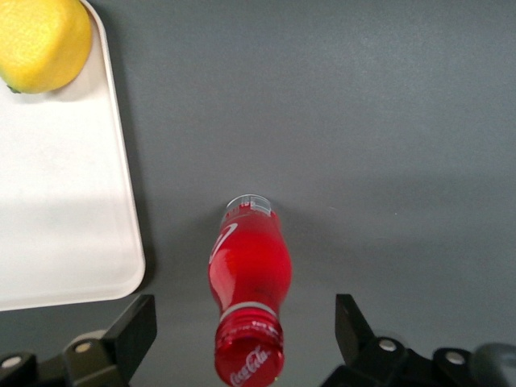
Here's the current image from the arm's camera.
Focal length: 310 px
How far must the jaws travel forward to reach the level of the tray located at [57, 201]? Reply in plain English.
It's 12.4 centimetres.
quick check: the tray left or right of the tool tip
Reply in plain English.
Looks like left.
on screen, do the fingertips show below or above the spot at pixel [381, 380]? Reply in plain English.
In the image, the fingertips are above the spot at pixel [381, 380].
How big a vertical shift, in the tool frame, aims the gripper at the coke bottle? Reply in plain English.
1.0 centimetres up relative to the gripper axis.
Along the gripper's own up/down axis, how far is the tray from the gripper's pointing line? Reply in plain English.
Looks like 3.1 centimetres up.
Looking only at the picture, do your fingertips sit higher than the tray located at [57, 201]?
No.
